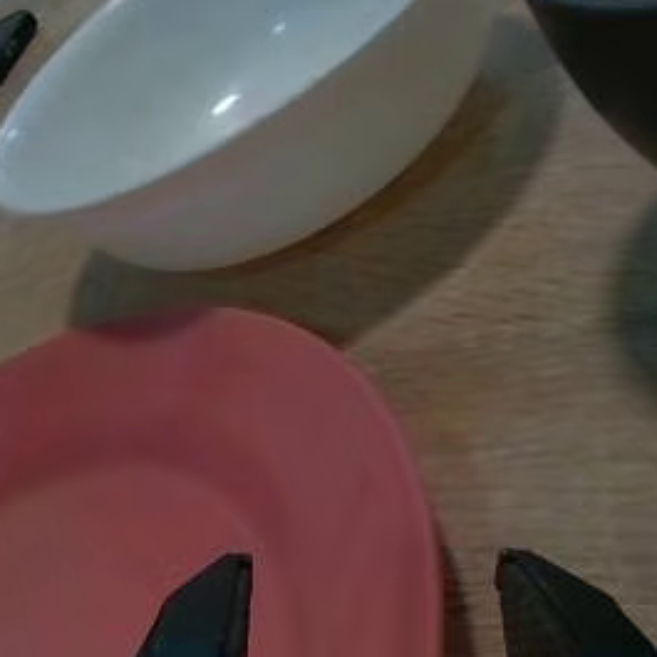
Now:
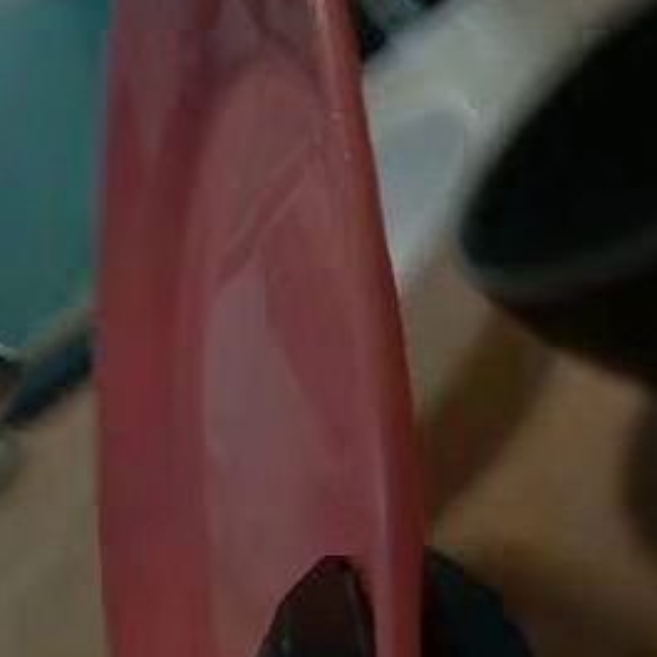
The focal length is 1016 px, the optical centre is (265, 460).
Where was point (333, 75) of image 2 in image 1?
moved
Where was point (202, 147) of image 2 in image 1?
out of view
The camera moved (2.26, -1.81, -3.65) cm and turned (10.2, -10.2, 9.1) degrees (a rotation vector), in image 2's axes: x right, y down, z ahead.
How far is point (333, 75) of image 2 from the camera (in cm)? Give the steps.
Match in image 1: it moved, so can't triangulate
Estimated depth ≈ 7.7 cm
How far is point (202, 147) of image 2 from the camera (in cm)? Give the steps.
Match in image 1: out of view, so can't triangulate
Estimated depth ≈ 17.7 cm
